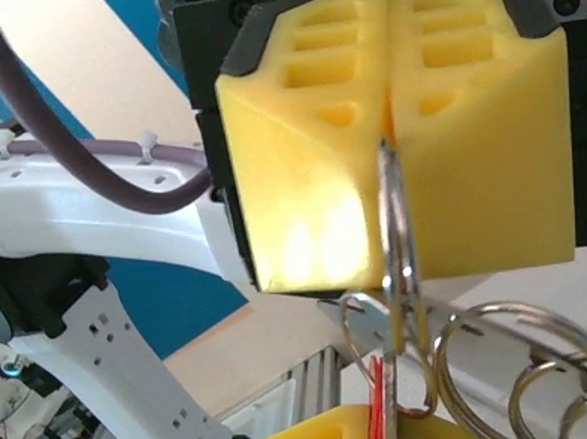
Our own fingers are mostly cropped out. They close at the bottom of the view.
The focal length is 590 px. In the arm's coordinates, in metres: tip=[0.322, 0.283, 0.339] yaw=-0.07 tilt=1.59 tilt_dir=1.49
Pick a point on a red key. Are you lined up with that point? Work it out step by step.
Red key: at (380, 423)
Going straight down, the gripper lands at: (387, 438)
Offset right in the image ~ 0.007 m
Offset up in the image ~ -0.012 m (measured in the arm's xy plane; from this camera angle, the point appears above the landing spot)
Image right, in the arm's axes = (cos(yaw), sin(yaw)) = (cos(-0.07), sin(-0.07)) = (0.998, -0.070)
Image up, in the arm's axes = (-sin(yaw), cos(yaw)) = (0.070, 0.998)
Move = offset right * image right + offset up * image up = 0.007 * (0.998, -0.070) + (-0.012) * (0.070, 0.998) = (0.006, -0.012) m
Goal = tip + move = (0.322, 0.283) + (0.006, -0.012) = (0.328, 0.271) m
Length of the move = sqrt(0.006**2 + (-0.012)**2) = 0.013 m
Lined up (within 0.02 m)? 0.013 < 0.02, so yes
